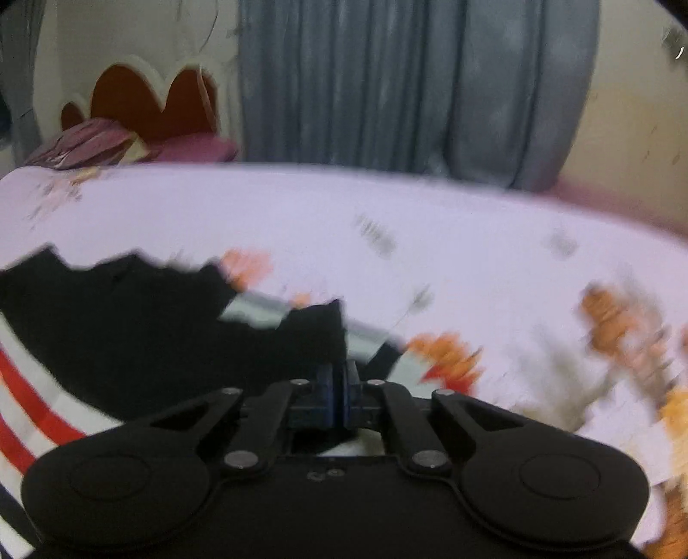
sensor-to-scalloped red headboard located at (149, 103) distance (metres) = 1.28
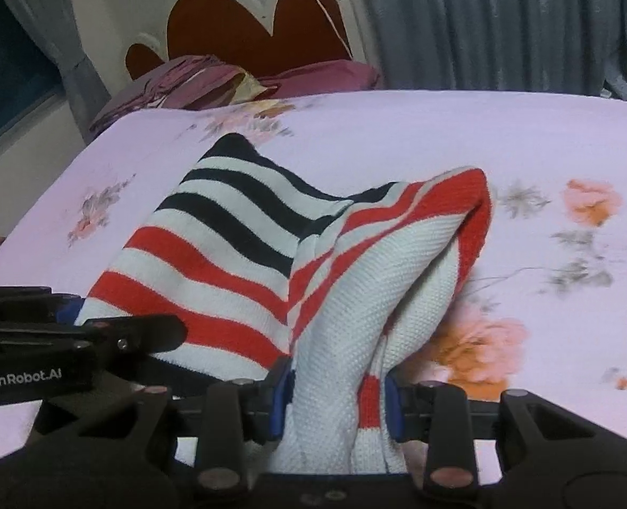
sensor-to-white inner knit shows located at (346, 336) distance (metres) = 0.12
